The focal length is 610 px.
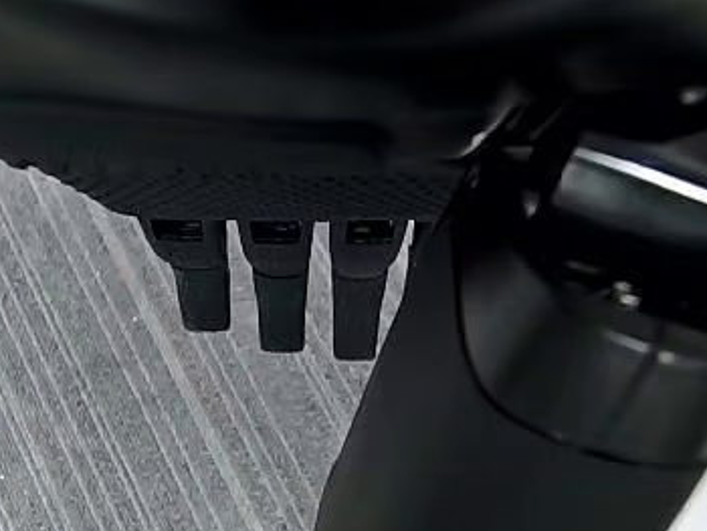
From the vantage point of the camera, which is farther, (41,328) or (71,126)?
(41,328)

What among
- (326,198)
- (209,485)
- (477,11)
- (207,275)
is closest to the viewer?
(477,11)

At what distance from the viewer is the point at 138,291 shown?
0.564 metres

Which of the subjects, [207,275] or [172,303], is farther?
[172,303]

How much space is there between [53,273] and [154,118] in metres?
0.573

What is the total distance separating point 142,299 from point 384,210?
1.698 feet

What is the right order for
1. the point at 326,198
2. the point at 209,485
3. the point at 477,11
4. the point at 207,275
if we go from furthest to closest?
the point at 209,485, the point at 207,275, the point at 326,198, the point at 477,11

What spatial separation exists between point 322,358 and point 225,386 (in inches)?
3.63

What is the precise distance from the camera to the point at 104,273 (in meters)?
0.569

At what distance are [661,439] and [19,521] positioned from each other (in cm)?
60.4

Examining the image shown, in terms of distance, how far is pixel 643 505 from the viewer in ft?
0.197

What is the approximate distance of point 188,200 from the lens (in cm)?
8.8

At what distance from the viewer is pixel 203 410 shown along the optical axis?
0.541m

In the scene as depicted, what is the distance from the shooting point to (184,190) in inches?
3.32

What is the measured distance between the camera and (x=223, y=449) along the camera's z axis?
535 mm

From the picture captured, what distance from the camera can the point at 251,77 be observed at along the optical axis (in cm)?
5.7

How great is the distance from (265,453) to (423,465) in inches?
19.76

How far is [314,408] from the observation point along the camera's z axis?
541 mm

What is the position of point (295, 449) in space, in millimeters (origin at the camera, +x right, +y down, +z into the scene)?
(-52, 167, 534)

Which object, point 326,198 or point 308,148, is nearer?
point 308,148

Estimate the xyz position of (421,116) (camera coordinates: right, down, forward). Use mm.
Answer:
(6, -14, 61)

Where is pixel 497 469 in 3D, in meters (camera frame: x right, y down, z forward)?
(0.015, 0.021, 0.060)

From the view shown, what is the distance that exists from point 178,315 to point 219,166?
0.514 m
